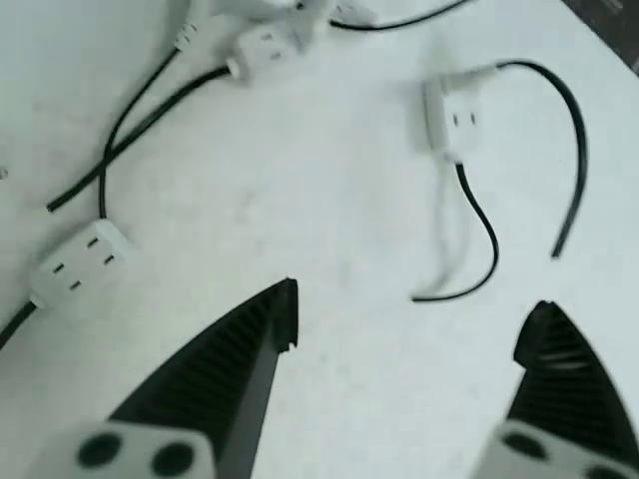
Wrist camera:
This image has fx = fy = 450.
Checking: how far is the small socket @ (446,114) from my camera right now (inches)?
The small socket @ (446,114) appears at a camera distance of 11.3 in.

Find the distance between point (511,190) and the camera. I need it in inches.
From the viewpoint of this photo, point (511,190) is 12.2 in away.

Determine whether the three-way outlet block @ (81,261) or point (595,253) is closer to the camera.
Out of the three-way outlet block @ (81,261) and point (595,253), closest to the camera is the three-way outlet block @ (81,261).

